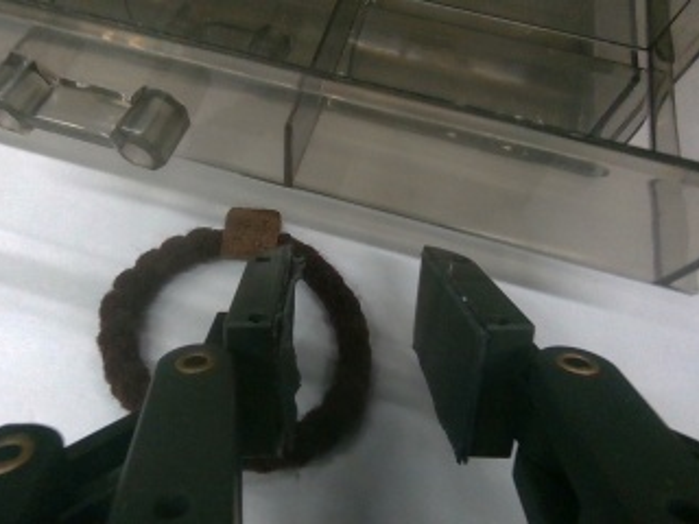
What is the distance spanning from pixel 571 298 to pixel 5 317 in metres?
0.14

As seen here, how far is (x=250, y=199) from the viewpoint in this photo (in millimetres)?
132

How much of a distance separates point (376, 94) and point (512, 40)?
12.7 centimetres

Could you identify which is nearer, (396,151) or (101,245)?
(396,151)

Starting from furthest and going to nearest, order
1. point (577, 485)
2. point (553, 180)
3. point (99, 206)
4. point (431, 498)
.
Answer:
point (99, 206), point (431, 498), point (553, 180), point (577, 485)

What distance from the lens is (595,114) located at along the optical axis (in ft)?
0.51

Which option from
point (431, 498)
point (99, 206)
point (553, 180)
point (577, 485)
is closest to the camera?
point (577, 485)

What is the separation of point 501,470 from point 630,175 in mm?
68

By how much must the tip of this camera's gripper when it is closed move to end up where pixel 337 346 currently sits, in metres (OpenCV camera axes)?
(-0.002, 0.014, 0.002)

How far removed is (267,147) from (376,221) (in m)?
0.05

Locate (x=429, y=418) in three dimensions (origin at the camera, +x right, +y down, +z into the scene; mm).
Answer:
(18, 35, 109)

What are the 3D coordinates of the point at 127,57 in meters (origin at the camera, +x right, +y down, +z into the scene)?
(-0.035, -0.033, 0.072)

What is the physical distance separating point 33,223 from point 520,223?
0.12 m

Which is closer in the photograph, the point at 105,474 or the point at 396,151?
the point at 105,474

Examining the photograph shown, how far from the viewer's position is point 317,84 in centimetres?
7.0

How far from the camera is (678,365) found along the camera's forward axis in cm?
12.5

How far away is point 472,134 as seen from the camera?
72 mm

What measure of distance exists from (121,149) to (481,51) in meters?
0.14

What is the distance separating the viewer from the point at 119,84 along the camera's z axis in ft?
0.25

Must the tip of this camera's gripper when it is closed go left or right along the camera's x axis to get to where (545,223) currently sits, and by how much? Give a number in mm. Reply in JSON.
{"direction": "right", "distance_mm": 36}

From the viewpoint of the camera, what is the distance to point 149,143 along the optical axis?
76 millimetres

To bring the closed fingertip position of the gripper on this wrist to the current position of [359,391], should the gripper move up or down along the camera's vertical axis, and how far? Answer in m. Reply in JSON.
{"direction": "down", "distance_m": 0.023}

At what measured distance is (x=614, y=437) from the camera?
5.5 centimetres

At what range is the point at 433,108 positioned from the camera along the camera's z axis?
0.07 metres

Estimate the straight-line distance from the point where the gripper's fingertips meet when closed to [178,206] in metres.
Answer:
0.05

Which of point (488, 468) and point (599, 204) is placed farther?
point (488, 468)

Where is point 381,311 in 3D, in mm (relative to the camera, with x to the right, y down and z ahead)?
(8, 12, 121)
